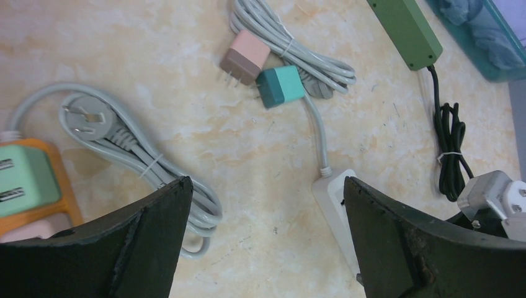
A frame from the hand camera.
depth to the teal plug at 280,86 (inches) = 12
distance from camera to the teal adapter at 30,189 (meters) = 0.16
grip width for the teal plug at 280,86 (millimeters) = 50
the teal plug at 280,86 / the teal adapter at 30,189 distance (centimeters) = 23
